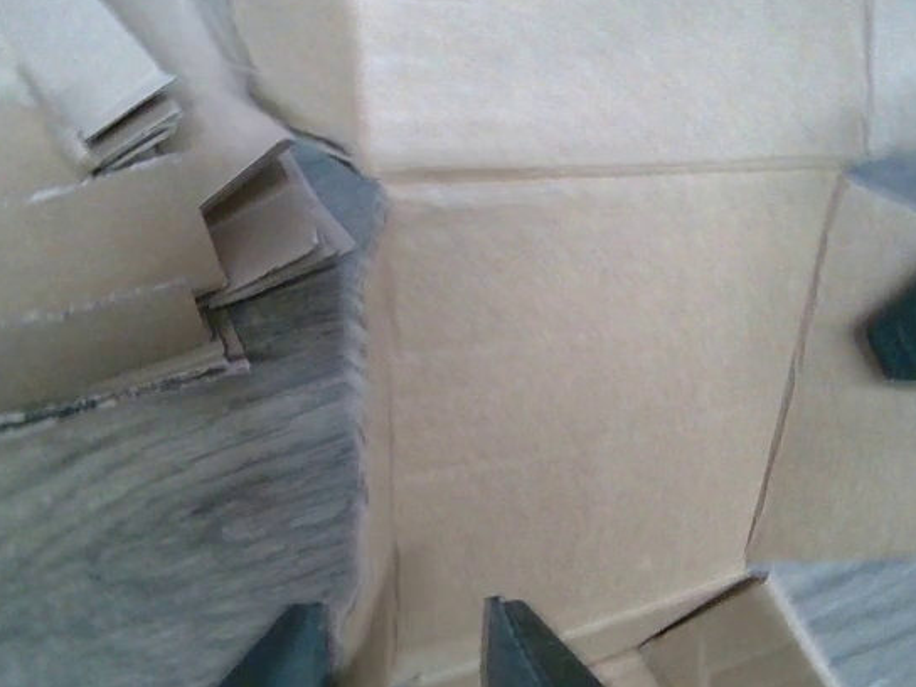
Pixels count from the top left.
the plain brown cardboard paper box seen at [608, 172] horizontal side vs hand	right
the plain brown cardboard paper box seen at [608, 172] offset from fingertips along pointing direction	1.5 inches
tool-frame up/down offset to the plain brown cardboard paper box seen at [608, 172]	2.4 inches up
